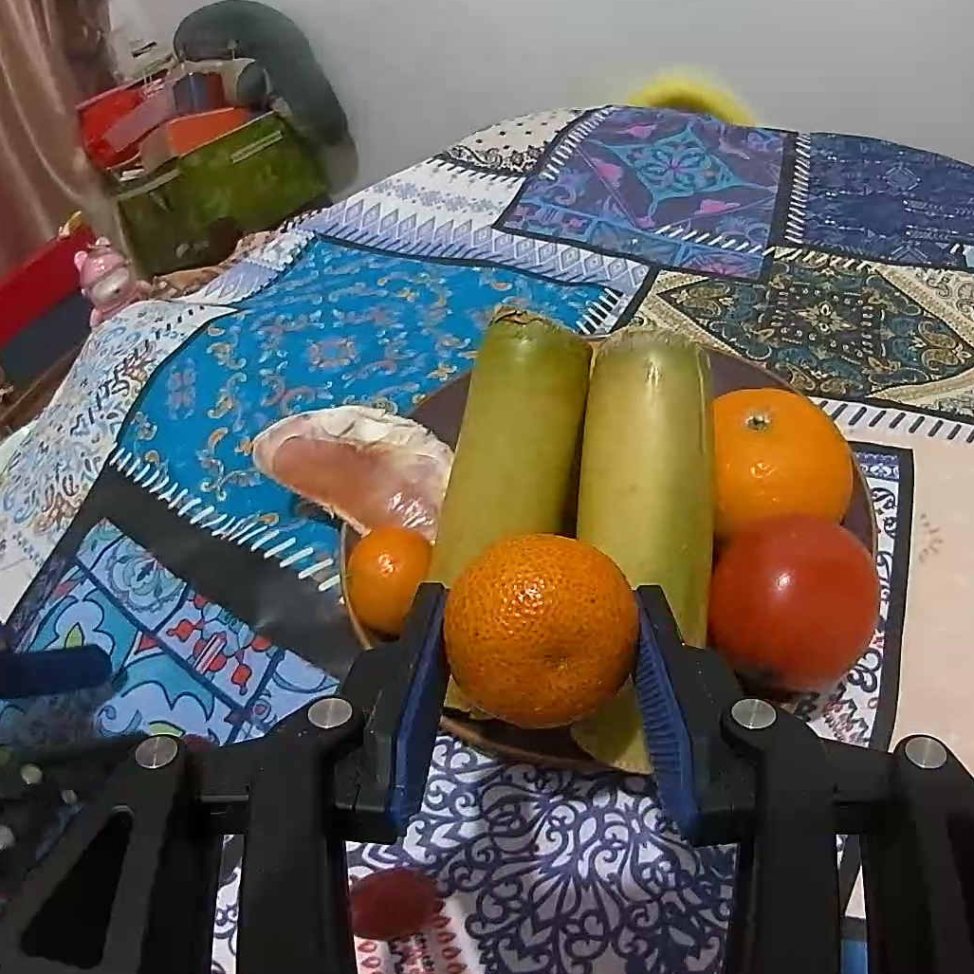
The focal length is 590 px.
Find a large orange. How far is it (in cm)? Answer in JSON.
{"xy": [539, 623], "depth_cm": 10.0}
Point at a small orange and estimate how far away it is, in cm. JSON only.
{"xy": [391, 560], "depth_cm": 17.2}
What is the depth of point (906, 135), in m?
0.903
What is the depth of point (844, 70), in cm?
86.7
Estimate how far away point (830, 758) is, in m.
0.070
